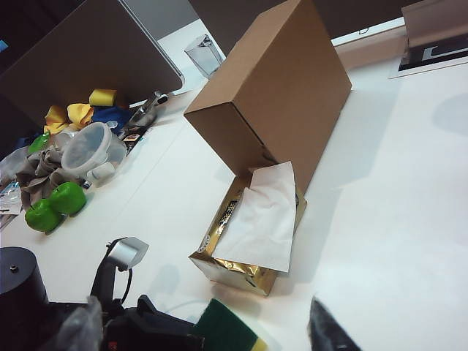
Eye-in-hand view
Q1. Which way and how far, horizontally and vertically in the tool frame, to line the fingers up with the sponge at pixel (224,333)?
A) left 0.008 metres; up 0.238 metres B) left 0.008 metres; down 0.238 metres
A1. B

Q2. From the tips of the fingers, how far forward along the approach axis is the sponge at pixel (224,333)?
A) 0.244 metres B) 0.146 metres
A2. B

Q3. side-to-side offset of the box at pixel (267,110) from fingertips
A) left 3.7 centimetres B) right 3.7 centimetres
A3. B

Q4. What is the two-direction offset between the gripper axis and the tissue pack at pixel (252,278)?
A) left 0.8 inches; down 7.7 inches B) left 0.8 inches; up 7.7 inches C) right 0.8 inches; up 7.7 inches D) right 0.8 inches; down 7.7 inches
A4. D

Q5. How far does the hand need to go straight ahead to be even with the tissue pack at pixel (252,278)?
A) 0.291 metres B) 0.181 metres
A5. B

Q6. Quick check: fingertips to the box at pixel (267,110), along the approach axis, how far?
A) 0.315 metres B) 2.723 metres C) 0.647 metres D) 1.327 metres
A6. A

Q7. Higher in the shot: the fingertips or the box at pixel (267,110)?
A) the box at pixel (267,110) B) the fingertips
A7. A

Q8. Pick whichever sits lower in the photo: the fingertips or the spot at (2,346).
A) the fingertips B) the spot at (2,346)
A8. B

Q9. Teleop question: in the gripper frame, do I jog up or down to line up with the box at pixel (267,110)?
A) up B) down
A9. B

